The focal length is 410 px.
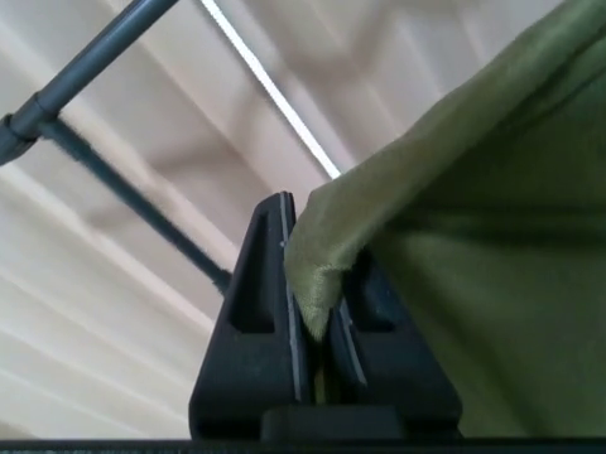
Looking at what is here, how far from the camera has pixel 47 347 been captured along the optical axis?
0.902 meters

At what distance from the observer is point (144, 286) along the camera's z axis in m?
0.824

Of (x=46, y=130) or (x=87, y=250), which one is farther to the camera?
(x=87, y=250)

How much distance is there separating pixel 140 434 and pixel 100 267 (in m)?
0.687

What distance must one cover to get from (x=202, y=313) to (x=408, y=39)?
0.629 m

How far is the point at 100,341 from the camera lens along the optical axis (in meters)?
0.906

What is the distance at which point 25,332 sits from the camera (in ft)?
2.826

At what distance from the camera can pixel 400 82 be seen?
616 mm

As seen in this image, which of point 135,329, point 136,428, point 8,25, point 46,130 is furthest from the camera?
point 136,428

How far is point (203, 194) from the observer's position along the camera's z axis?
2.230 ft

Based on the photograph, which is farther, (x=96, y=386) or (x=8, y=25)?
(x=96, y=386)

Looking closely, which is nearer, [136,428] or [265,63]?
[265,63]

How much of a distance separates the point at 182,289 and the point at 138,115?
36.3 cm

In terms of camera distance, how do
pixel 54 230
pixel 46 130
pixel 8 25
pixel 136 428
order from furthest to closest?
pixel 136 428, pixel 54 230, pixel 8 25, pixel 46 130

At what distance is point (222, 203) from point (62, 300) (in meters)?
0.418

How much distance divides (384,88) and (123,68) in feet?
1.241

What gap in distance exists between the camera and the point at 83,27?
51.4cm

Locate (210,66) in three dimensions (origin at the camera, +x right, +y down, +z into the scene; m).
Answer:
(-0.129, -0.222, 0.561)

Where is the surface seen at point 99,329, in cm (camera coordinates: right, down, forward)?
(-45.2, 22.8, 87.8)

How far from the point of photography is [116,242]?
2.334 feet

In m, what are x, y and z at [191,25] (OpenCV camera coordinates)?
(-0.145, -0.259, 0.521)

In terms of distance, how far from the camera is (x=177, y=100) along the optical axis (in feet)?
1.980

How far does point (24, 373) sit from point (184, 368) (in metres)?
0.391
